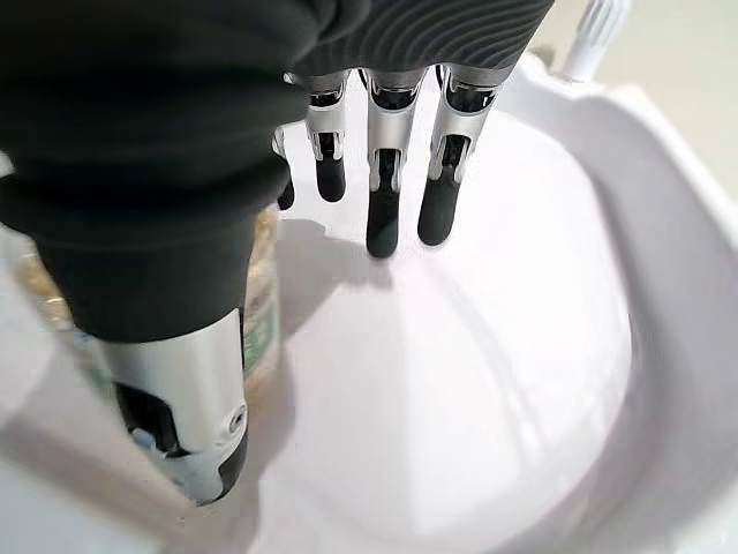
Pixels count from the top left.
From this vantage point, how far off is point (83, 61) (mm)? about 39 millimeters
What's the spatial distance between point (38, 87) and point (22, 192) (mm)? about 13 millimeters
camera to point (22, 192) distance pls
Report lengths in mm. about 44 millimeters
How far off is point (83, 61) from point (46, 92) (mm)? about 5 millimeters
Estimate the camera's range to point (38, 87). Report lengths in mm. about 39 millimeters
